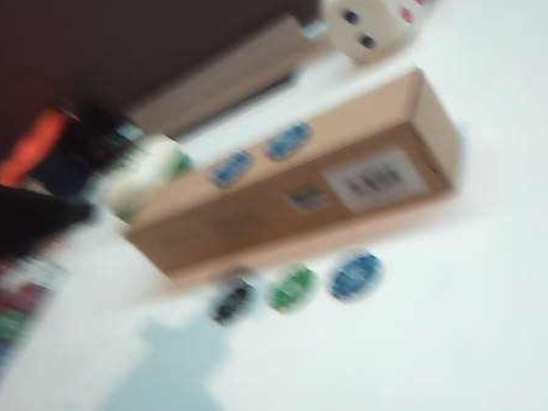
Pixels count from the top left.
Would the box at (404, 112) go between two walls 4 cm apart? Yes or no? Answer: no
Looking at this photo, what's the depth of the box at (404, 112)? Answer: roughly 34.3 cm
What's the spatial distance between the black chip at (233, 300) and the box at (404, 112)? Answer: roughly 19.6 cm
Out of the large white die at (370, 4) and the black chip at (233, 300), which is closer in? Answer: the black chip
